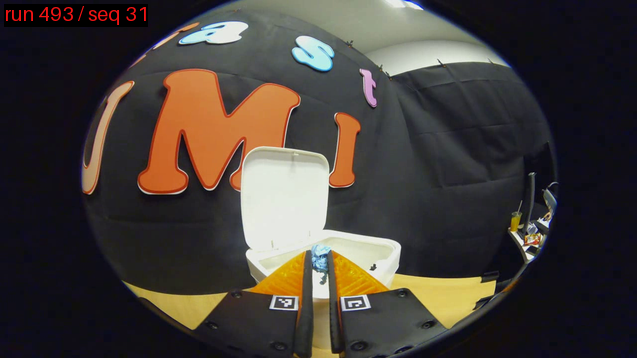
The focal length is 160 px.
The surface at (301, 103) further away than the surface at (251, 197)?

Yes

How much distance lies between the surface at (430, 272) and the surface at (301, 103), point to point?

Best guess: 1292 millimeters.

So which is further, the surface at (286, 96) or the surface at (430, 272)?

The surface at (430, 272) is further.

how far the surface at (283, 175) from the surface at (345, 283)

roughly 233 millimeters

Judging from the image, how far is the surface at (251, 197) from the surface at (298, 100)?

327 millimeters or so.

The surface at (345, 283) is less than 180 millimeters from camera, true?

Yes

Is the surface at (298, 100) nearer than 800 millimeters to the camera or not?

Yes

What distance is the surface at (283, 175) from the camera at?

About 282 millimeters from the camera.

